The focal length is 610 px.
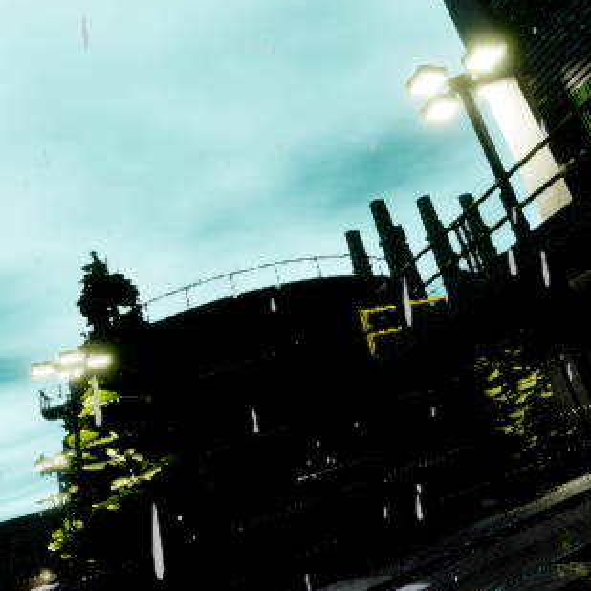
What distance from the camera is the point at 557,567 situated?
13722mm

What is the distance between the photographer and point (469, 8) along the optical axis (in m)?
12.0

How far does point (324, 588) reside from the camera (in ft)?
81.8

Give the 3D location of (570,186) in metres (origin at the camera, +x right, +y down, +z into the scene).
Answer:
(5.06, -2.02, 10.39)

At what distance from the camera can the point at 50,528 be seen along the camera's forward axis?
73.6 meters

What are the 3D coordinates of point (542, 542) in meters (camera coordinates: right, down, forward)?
(7.53, 7.18, 18.87)

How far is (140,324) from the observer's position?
26240 mm

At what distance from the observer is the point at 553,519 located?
22.3 meters

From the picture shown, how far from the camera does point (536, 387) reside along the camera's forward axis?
36.3m

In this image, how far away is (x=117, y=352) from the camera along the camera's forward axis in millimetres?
26578

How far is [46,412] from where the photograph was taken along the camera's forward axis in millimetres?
34995
